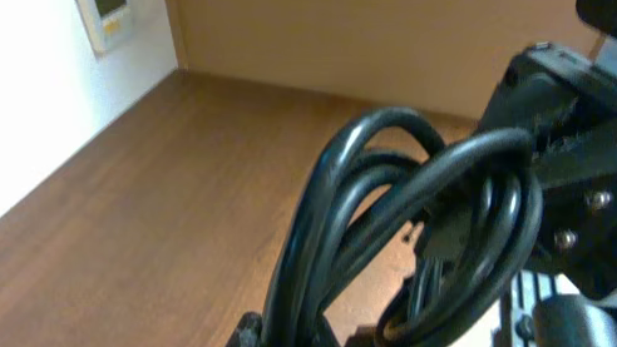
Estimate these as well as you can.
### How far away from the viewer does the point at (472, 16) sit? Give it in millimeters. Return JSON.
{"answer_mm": 726}

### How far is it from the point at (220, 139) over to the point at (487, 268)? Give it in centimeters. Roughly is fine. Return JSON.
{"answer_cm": 71}

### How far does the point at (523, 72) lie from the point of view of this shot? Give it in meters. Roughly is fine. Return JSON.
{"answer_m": 0.17}

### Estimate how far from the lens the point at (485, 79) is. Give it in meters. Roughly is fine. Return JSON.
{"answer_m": 0.78}

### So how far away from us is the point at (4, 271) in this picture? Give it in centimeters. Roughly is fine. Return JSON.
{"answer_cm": 54}

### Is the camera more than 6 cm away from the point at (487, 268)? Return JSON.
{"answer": true}

